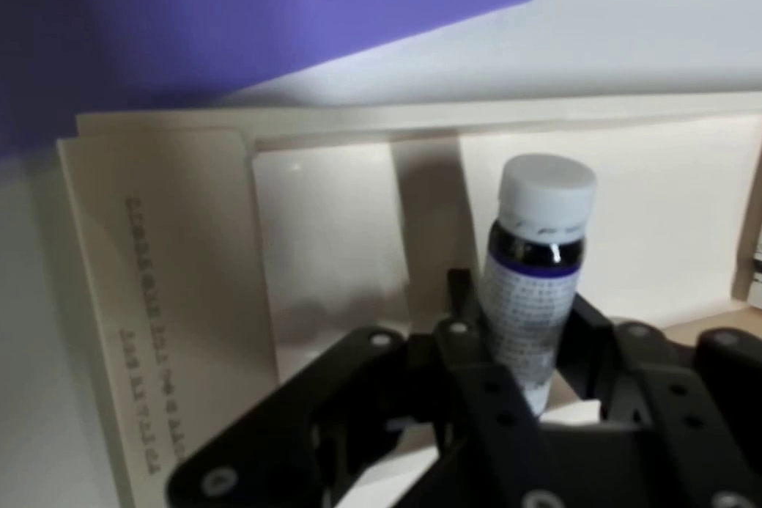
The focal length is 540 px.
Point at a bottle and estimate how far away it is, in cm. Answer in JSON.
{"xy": [530, 296], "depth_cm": 13.0}
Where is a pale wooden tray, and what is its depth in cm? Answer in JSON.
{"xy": [379, 120], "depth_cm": 12.9}
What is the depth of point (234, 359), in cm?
12.1
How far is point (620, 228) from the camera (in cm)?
19.6
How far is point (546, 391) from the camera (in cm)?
15.1
